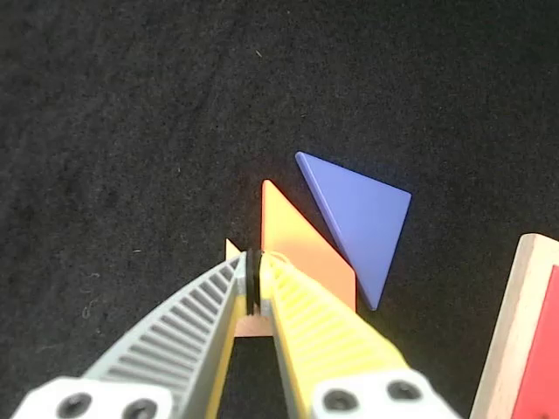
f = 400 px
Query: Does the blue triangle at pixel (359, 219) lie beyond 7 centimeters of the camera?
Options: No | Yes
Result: Yes
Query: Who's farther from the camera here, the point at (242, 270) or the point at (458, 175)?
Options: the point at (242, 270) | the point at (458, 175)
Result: the point at (458, 175)
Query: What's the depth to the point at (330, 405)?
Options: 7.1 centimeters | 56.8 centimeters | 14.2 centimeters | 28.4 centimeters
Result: 7.1 centimeters
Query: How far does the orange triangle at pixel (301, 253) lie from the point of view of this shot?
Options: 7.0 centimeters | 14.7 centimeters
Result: 14.7 centimeters
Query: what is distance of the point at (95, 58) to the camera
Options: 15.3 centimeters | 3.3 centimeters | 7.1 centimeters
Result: 15.3 centimeters
